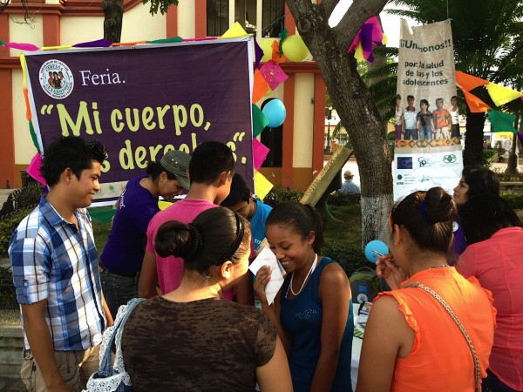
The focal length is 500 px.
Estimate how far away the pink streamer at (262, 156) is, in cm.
455.5
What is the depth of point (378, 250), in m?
4.184
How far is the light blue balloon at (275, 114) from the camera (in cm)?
499.6
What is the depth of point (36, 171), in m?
4.176
